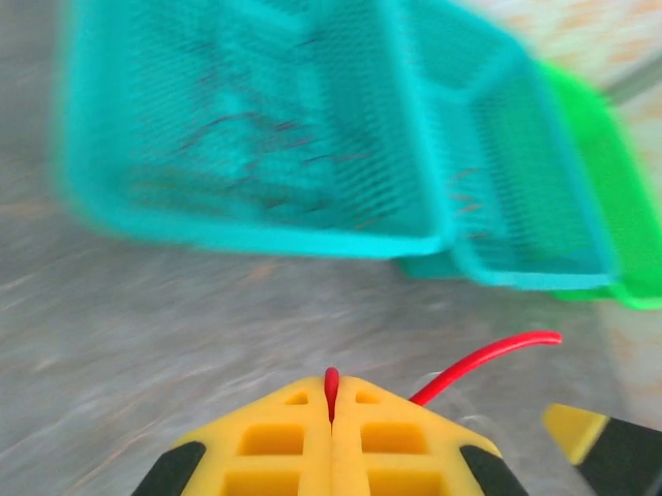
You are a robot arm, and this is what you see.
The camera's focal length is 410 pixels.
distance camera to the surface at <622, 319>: 66.7 cm.
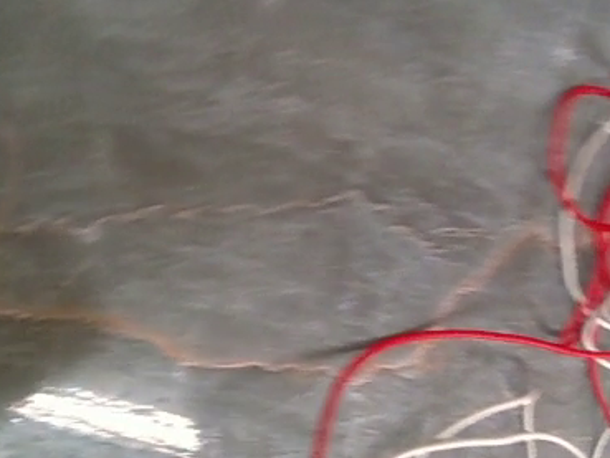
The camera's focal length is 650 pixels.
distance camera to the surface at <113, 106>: 10.0 cm.
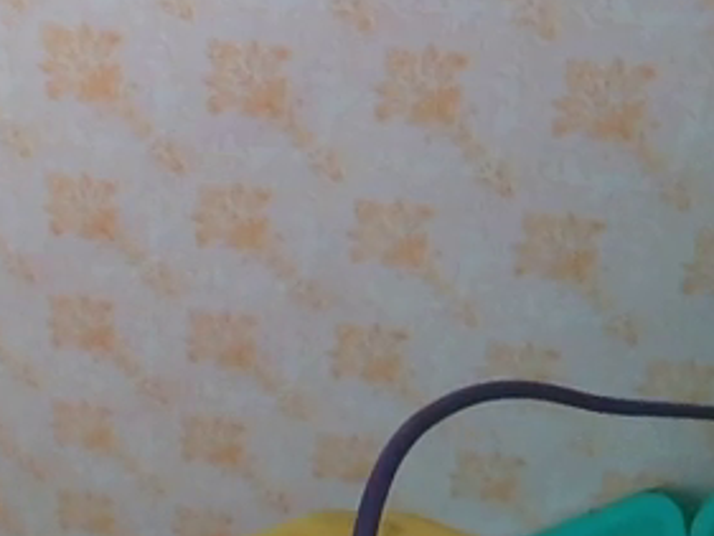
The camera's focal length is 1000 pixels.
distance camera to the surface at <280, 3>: 50.1 cm.
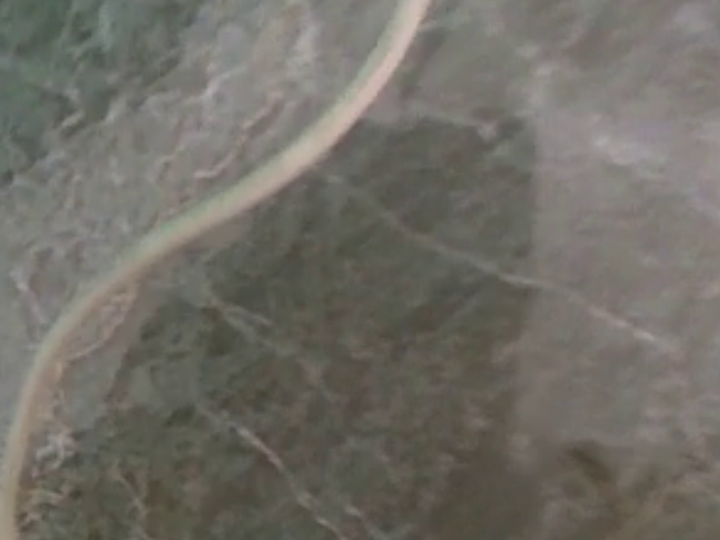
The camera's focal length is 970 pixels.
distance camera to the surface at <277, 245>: 9.4 cm.
